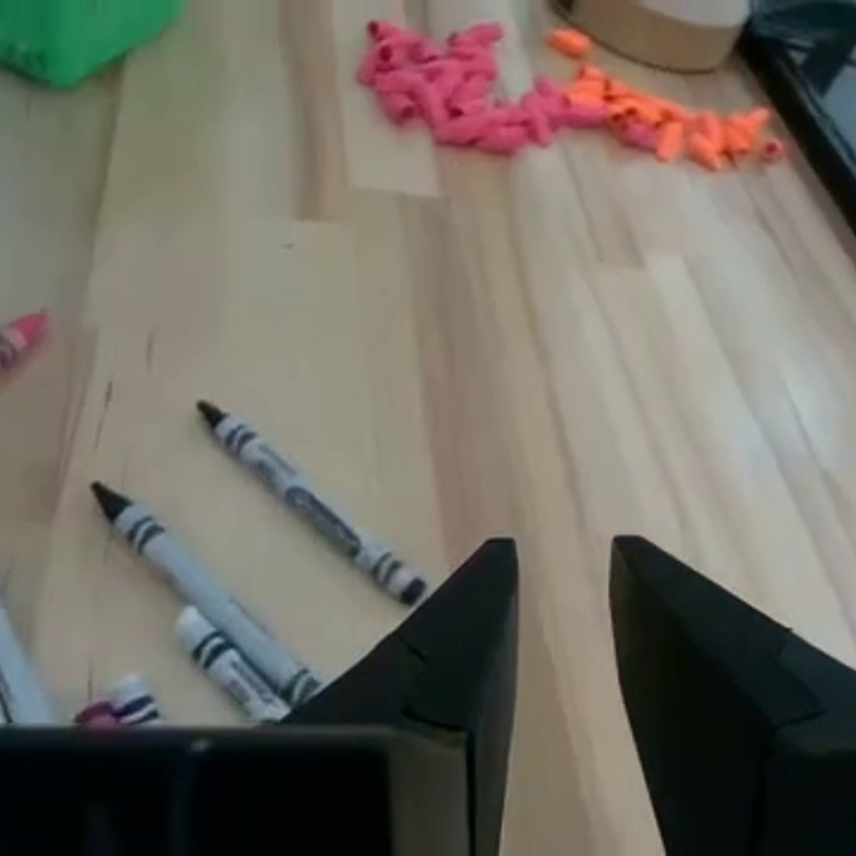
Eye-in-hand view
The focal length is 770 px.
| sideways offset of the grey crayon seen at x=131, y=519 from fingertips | left by 11 cm |
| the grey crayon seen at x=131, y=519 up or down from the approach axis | down |
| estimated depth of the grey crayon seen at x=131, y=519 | 21 cm |
